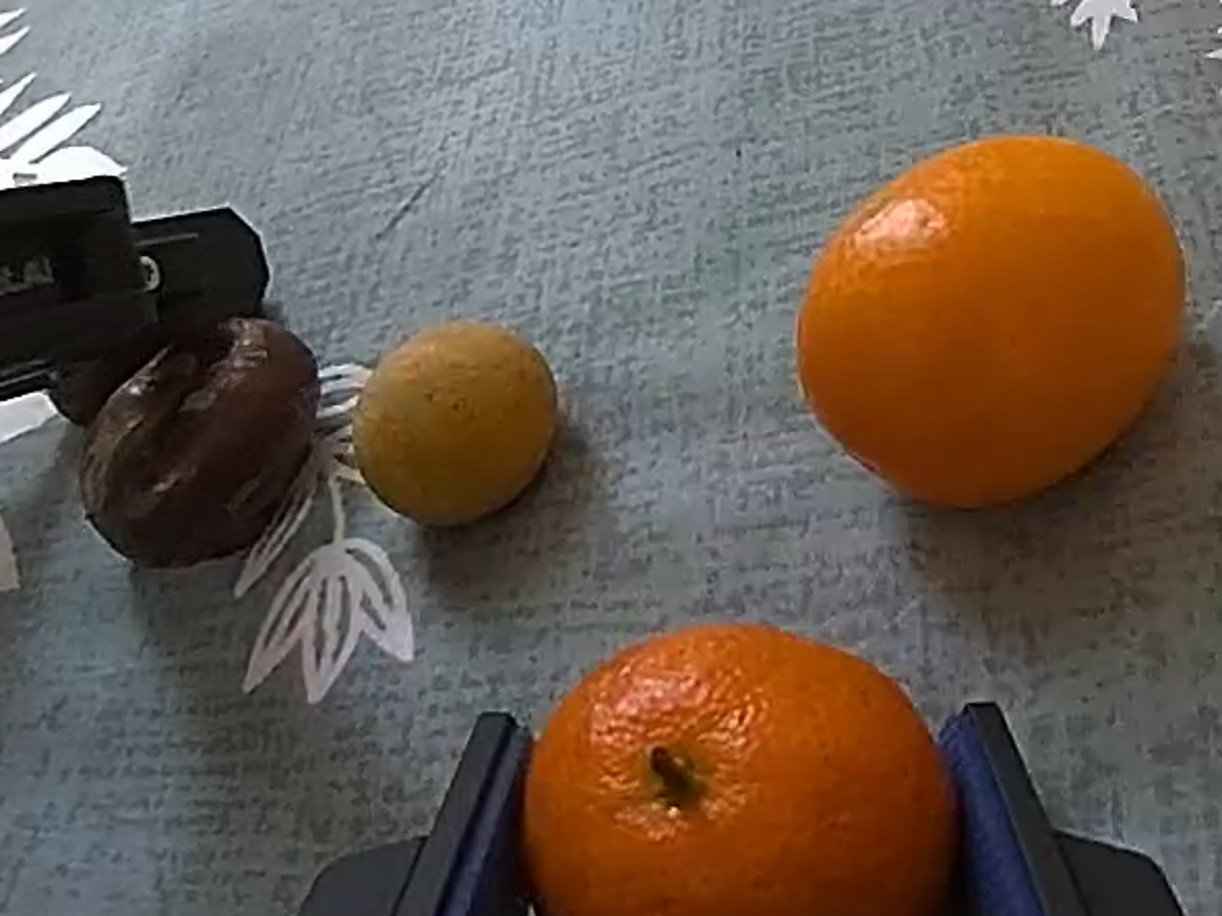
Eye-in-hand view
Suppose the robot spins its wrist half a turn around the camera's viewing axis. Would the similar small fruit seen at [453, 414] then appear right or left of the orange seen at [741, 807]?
Right
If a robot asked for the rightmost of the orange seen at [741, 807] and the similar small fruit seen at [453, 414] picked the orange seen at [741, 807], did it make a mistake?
No
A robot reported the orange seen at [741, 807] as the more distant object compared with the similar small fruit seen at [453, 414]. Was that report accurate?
No
